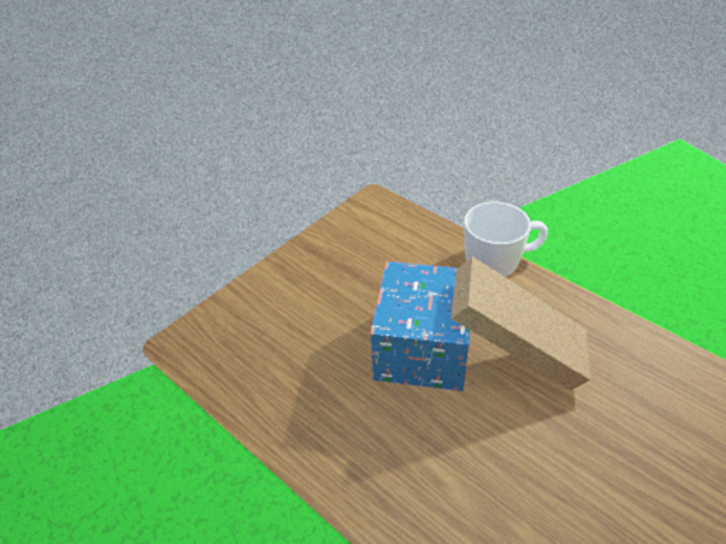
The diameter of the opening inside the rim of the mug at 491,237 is 79 mm.
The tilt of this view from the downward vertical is 45°.
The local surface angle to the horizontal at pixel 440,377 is 90°.
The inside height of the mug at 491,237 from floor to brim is 62 mm.
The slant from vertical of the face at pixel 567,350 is 55°.
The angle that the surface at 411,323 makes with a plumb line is 90°.
